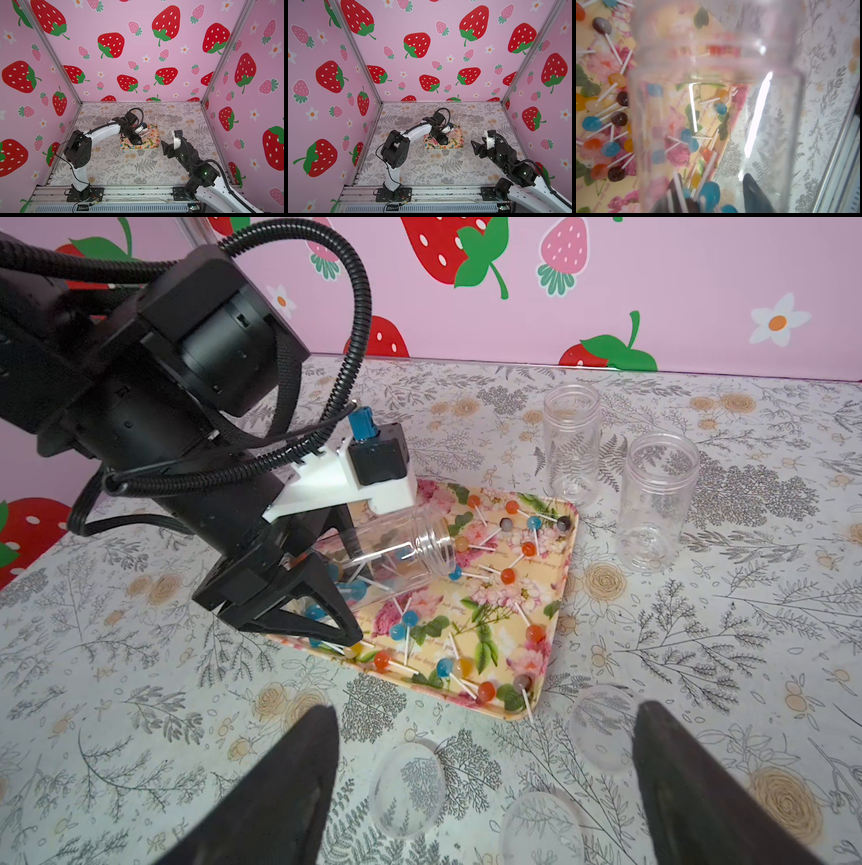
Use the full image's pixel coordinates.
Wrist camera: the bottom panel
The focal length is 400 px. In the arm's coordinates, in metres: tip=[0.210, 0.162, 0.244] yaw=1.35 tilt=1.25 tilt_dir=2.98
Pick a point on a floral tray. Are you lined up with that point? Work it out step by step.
Floral tray: at (568, 548)
Where the gripper would land if it went straight down: (542, 855)
Error right in the picture ~ 0.047 m
Error up in the picture ~ 0.220 m
Picture right, in the arm's axes = (cos(yaw), sin(yaw)) = (cos(1.35), sin(1.35)) = (0.219, 0.976)
Picture up, in the arm's axes = (-sin(yaw), cos(yaw)) = (-0.976, 0.219)
Move = error right * picture right + error up * picture up = 0.047 * (0.219, 0.976) + 0.220 * (-0.976, 0.219) = (-0.204, 0.094) m
New position = tip + move = (0.210, 0.162) + (-0.204, 0.094) = (0.006, 0.256) m
Distance to move = sqrt((-0.204)**2 + 0.094**2) = 0.225 m
Lined up (within 0.02 m)? 0.225 >= 0.02, so no
